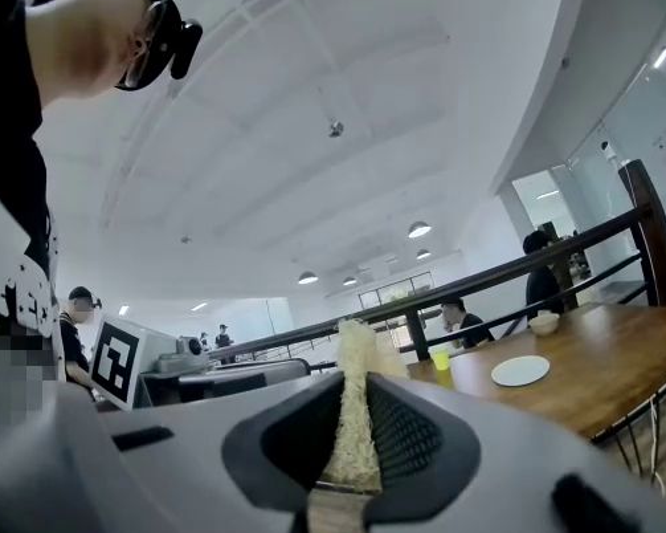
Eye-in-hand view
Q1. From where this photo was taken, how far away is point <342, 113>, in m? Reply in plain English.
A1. 2.56 m, roughly.

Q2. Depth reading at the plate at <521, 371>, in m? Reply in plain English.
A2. 0.34 m or so.

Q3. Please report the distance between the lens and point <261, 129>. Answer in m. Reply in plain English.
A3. 2.53 m from the camera.

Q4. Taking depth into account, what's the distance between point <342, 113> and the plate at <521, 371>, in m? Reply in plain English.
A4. That's roughly 3.39 m.

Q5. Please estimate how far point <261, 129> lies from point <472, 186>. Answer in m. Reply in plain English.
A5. About 3.69 m apart.

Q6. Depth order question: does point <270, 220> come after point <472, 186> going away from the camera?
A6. yes

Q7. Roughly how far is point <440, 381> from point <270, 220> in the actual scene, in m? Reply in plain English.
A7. The distance is about 4.78 m.

